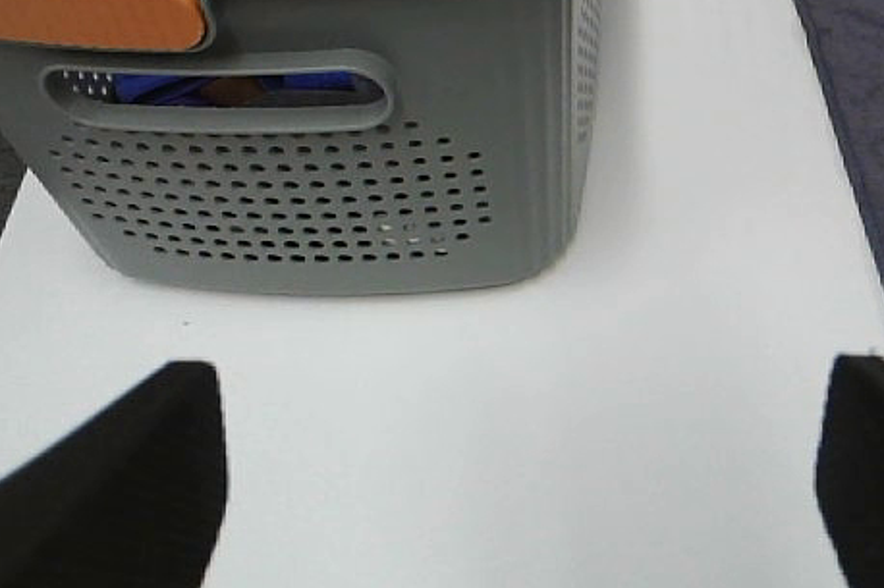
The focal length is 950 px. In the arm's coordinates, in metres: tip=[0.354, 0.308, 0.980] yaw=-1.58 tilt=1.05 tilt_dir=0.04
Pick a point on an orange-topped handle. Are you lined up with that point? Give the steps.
Orange-topped handle: at (53, 0)
Where the gripper would land, going straight down: below the picture
Offset right in the picture ≈ -0.147 m
Offset up in the picture ≈ 0.173 m
Picture right, in the arm's axes = (cos(yaw), sin(yaw)) = (cos(-1.58), sin(-1.58)) = (-0.009, -1.000)
Picture up, in the arm's axes = (-sin(yaw), cos(yaw)) = (1.000, -0.009)
Move = offset right × picture right + offset up × picture up = -0.147 × (-0.009, -1.000) + 0.173 × (1.000, -0.009) = (0.174, 0.145) m
Target = tip + move = (0.354, 0.308) + (0.174, 0.145) = (0.528, 0.453) m
Distance to move = √(0.174² + 0.145²) = 0.226 m
Lined up (within 0.02 m)? 0.226 ≥ 0.02, so no
